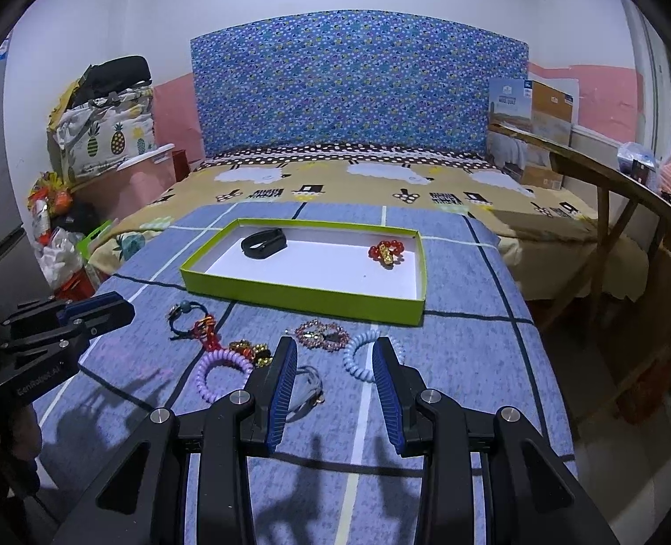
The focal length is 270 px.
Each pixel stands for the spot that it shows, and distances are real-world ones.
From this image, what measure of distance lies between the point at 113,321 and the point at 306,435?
159mm

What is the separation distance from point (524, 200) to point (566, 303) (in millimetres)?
425

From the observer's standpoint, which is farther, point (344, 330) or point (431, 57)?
point (431, 57)

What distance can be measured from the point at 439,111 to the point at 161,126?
1686mm

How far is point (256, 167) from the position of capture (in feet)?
3.69

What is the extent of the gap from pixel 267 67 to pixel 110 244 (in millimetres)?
1191

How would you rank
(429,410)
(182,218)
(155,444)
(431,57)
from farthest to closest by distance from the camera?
(431,57) > (182,218) > (429,410) > (155,444)

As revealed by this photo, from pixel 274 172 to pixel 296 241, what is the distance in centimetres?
75.6

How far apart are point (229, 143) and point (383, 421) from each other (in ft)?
5.41

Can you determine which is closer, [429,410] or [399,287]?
[429,410]

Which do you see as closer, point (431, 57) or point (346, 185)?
point (346, 185)

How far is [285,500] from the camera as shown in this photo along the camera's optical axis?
0.411ft

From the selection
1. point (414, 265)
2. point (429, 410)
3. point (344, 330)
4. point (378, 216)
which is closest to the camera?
point (429, 410)

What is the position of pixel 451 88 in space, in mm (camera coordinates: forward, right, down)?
(1126, 631, -1000)

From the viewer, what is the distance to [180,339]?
0.792ft

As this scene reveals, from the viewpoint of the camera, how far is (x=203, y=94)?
121.7 centimetres

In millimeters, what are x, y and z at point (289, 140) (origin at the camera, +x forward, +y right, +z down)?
(1389, -255, -746)

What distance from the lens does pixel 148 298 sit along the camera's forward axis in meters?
0.29

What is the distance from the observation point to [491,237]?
0.42 meters

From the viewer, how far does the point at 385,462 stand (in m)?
0.15

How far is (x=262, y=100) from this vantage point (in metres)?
1.25

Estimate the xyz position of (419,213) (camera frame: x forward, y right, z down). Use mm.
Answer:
(483, 156, -110)

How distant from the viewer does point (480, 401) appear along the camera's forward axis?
0.18 m
